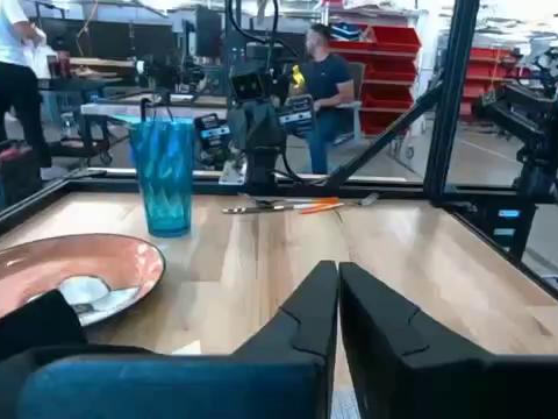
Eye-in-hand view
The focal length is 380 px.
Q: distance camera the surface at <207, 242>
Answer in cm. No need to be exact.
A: The depth is 56 centimetres.
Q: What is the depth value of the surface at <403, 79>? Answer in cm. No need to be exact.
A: The camera is 469 centimetres from the surface at <403, 79>.
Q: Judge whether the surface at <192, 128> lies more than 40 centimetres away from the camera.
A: yes
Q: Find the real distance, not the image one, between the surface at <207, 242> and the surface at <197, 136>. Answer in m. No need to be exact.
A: Just about 0.17 metres.
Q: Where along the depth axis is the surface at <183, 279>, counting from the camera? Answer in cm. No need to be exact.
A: It's roughly 46 centimetres from the lens.
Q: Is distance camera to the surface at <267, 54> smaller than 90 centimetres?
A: yes
